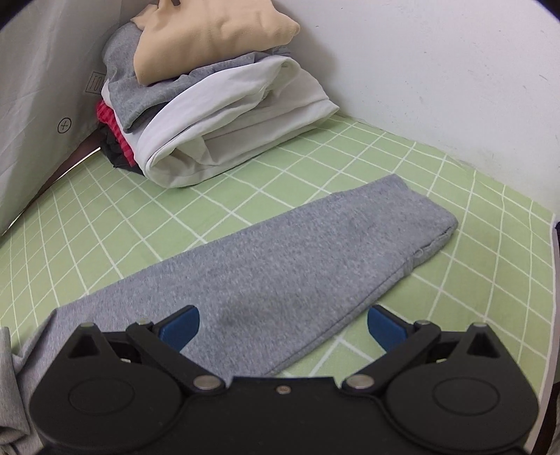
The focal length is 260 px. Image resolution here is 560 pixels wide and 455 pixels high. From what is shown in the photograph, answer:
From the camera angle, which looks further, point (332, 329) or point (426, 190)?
point (426, 190)

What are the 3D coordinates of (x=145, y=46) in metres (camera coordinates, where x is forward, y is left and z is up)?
(0.192, 0.155, 0.215)

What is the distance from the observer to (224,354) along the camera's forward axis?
151 mm

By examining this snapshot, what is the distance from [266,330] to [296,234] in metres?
0.084

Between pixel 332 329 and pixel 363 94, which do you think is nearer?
pixel 332 329

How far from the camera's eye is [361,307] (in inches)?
6.33

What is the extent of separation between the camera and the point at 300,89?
285 millimetres

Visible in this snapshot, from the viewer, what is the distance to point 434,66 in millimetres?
217

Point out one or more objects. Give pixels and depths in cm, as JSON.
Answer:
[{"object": "hoodie sleeve", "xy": [298, 259], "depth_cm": 19.6}]

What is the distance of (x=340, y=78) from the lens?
12.39 inches

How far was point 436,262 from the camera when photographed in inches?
7.38

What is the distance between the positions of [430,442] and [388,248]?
16.8 cm

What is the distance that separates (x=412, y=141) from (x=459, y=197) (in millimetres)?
118

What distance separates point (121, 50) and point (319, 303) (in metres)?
0.397

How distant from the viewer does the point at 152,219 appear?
23.6 centimetres

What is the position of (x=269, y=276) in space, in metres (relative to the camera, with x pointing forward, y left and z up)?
(0.187, 0.012, -0.025)

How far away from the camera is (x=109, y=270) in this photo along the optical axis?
0.653 ft

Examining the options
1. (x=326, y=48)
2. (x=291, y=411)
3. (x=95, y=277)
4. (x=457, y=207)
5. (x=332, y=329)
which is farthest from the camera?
(x=326, y=48)
